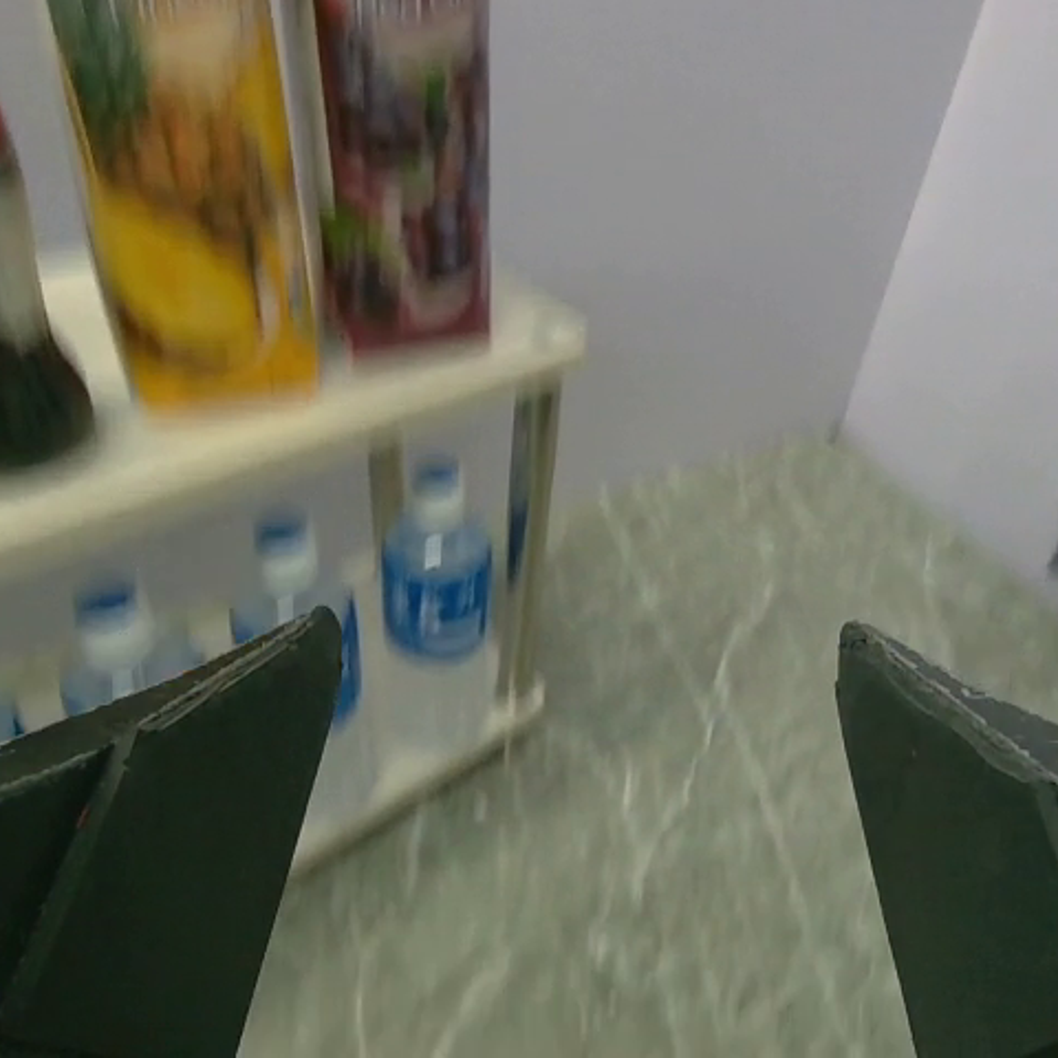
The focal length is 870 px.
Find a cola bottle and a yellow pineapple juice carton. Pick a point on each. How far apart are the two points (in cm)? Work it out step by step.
Cola bottle: at (3, 397), depth: about 28.5 cm
Yellow pineapple juice carton: at (175, 89), depth: about 27.1 cm
Offset across the image: about 11.6 cm
Depth offset = 28.5 - 27.1 = 1.4 cm
Total distance = sqrt(offset across the image^2 + depth offset^2) = sqrt(11.6^2 + 1.4^2) = 11.7 cm
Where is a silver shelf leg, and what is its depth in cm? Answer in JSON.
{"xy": [538, 413], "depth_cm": 45.6}
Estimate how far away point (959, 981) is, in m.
0.094
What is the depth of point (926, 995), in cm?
10.4
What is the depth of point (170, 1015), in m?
0.096
